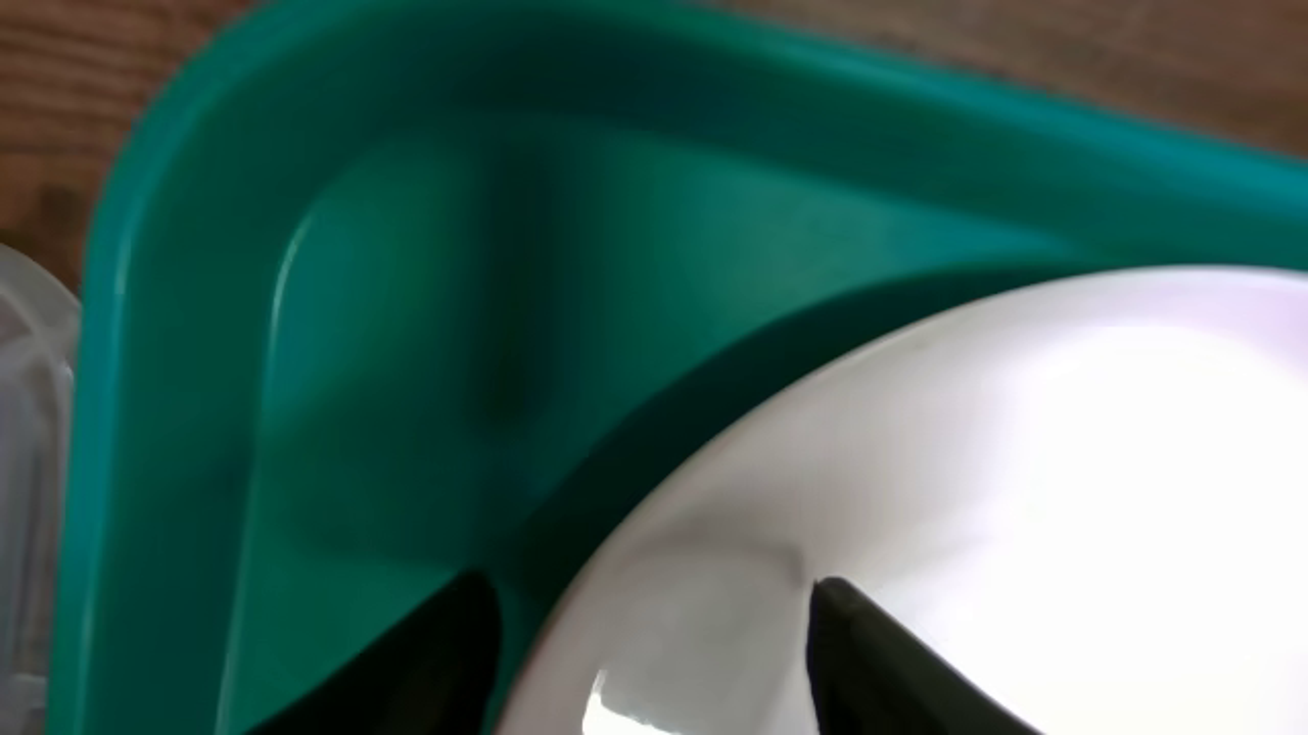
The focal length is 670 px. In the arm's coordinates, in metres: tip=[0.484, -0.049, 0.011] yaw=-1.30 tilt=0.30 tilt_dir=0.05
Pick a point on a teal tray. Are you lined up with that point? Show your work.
Teal tray: at (497, 227)
Where the gripper would land: (648, 601)
Gap right in the picture ≈ -0.022 m
Gap up in the picture ≈ 0.053 m
Picture right, in the arm's axes = (cos(yaw), sin(yaw)) = (cos(-1.30), sin(-1.30)) = (0.267, -0.964)
Picture up, in the arm's axes = (-sin(yaw), cos(yaw)) = (0.964, 0.267)
Move = gap right × picture right + gap up × picture up = -0.022 × (0.267, -0.964) + 0.053 × (0.964, 0.267) = (0.045, 0.035) m
New position = tip + move = (0.484, -0.049) + (0.045, 0.035) = (0.529, -0.014) m
Distance to move = √(0.045² + 0.035²) = 0.057 m
Lined up (within 0.02 m)? 0.057 ≥ 0.02, so no
